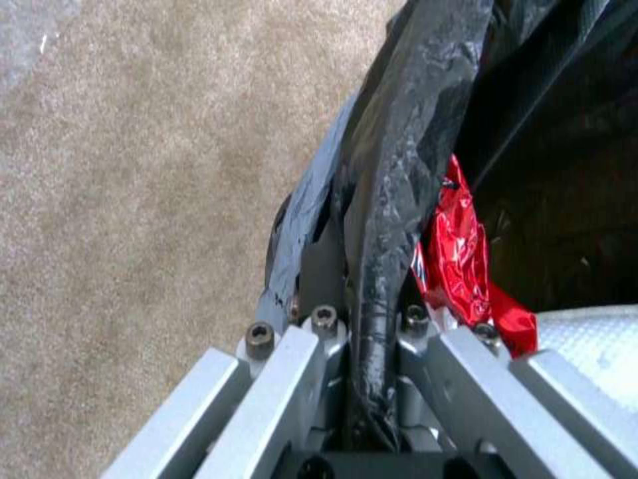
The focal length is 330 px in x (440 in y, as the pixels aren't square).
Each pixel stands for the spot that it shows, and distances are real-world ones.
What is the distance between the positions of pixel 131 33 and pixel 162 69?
0.039 metres

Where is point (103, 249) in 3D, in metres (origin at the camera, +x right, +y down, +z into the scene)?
(-0.194, 0.007, 0.292)

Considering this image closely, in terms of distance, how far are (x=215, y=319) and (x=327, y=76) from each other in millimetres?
288

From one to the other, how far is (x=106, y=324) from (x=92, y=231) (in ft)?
0.209

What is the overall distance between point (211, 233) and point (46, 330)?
0.482ft

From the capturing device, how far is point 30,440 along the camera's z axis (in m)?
0.249

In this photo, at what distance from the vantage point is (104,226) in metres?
0.295

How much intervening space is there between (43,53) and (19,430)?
0.800 ft

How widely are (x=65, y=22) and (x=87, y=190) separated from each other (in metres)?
0.128

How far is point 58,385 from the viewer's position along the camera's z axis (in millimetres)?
262

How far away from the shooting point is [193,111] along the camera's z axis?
0.355 meters

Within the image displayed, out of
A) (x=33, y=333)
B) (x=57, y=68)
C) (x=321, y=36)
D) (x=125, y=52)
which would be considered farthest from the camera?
(x=321, y=36)

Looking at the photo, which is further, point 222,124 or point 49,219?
point 222,124

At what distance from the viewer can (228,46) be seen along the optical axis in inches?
15.32

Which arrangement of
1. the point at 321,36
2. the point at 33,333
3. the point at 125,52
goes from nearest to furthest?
the point at 33,333
the point at 125,52
the point at 321,36

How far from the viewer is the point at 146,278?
1.000 ft

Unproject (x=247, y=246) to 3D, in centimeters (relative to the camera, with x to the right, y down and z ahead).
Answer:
(-7.7, 0.6, 35.6)

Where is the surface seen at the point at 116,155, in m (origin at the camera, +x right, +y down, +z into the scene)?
(-0.193, -0.060, 0.311)

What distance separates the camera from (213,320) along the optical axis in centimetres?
32.6

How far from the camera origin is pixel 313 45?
1.485 ft

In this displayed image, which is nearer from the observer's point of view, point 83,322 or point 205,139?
point 83,322

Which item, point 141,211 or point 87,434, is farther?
point 141,211

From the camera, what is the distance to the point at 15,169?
27.3 centimetres
